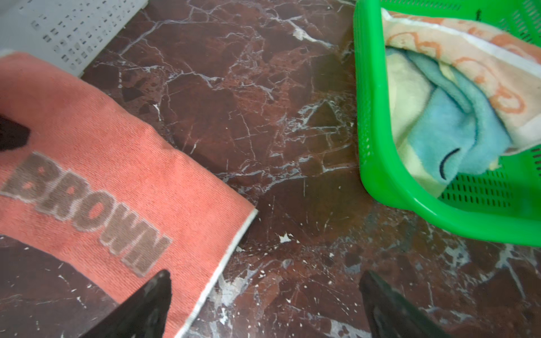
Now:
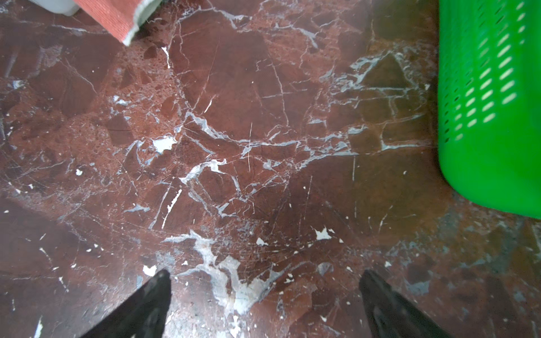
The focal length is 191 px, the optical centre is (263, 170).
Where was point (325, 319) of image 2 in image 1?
[289, 301]
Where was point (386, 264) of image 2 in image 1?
[330, 254]
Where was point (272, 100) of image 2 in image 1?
[242, 141]
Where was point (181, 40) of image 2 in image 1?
[169, 98]
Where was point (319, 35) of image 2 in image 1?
[274, 90]
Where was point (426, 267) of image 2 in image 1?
[357, 253]
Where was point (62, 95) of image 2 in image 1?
hidden
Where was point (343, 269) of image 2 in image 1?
[300, 262]
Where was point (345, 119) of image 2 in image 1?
[296, 152]
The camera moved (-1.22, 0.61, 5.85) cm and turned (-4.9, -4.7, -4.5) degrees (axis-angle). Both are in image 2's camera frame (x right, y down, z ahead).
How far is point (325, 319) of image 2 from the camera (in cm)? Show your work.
Match in image 1: (289, 301)
Lens distortion: small, but non-square pixels can throw off triangulation
Estimated depth ≈ 13.9 cm
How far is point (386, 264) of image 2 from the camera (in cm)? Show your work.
Match in image 1: (330, 254)
Lens distortion: small, but non-square pixels can throw off triangulation
Estimated depth ≈ 14.6 cm
